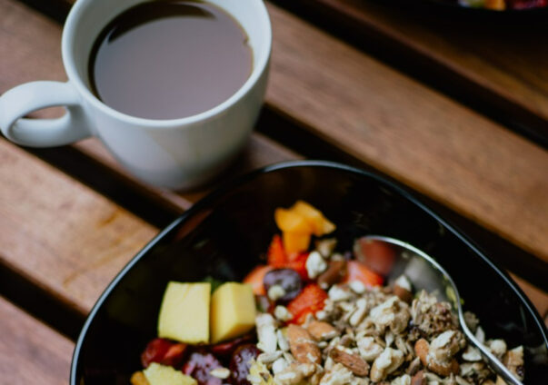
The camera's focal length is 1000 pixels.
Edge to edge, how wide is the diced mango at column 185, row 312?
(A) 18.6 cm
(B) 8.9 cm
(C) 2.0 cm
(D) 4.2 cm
(C)
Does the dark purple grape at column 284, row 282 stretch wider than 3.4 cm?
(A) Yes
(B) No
(B)
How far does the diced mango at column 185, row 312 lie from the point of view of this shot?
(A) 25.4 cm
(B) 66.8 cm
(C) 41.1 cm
(C)
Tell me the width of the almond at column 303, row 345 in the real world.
1.0 cm.
